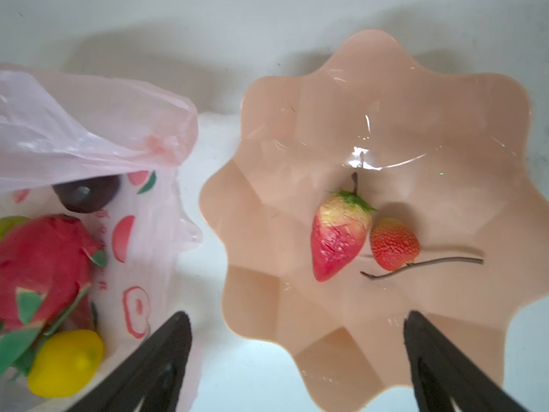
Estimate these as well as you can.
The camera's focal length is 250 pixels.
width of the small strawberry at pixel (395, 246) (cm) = 3.6
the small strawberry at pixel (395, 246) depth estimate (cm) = 20.2
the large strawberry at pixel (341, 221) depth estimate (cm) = 20.3
